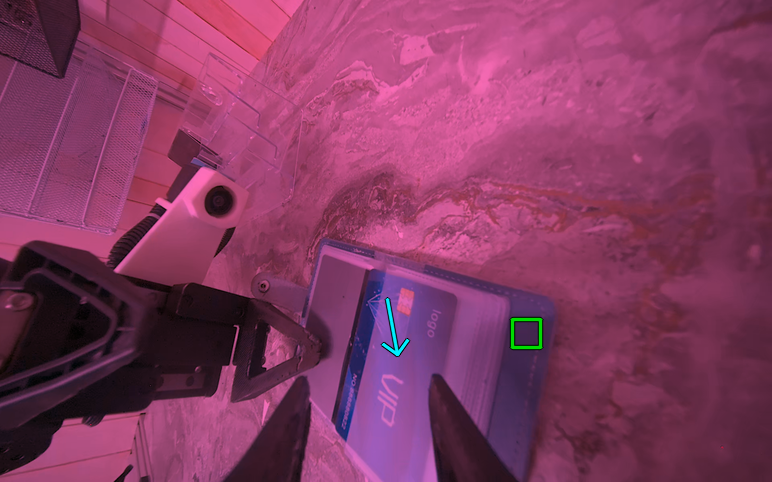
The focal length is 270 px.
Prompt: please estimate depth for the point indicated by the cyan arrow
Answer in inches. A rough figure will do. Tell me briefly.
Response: Close to 5 inches.

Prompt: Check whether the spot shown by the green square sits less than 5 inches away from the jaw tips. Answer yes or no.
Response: yes

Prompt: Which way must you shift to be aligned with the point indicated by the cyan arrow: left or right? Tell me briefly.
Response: My answer: right.

